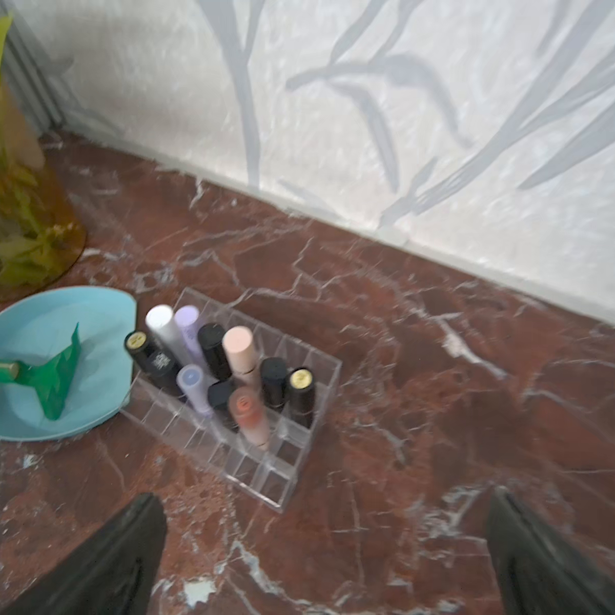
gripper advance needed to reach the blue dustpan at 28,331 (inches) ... 9
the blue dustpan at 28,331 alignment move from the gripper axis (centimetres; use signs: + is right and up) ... [-30, -8]
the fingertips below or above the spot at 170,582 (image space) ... above
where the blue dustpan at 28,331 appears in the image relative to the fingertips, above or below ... above
